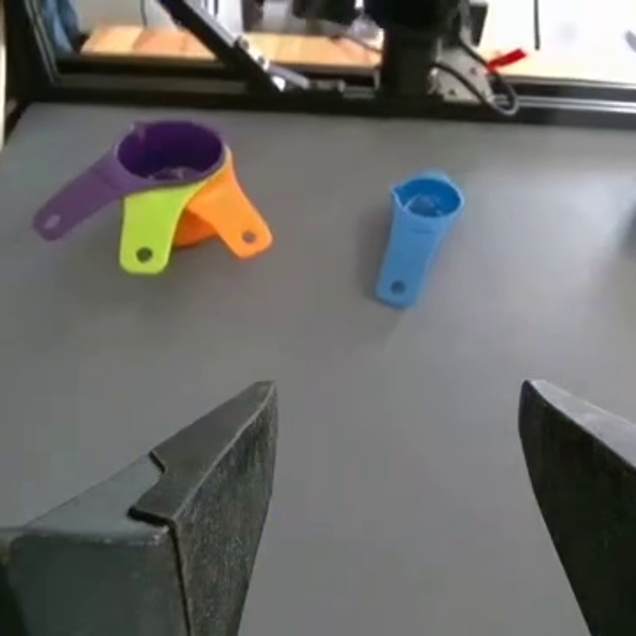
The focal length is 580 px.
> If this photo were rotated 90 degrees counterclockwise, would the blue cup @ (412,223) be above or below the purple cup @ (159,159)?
Above.
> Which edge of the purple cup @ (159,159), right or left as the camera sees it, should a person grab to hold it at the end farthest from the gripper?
Left.
